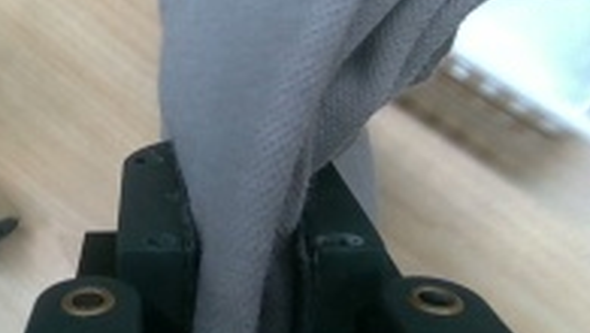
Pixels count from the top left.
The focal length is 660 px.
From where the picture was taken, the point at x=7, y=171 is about 35.7 cm away.
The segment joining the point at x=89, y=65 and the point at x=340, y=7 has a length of 30.4 cm.
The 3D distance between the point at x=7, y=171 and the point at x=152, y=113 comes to 9.5 cm.
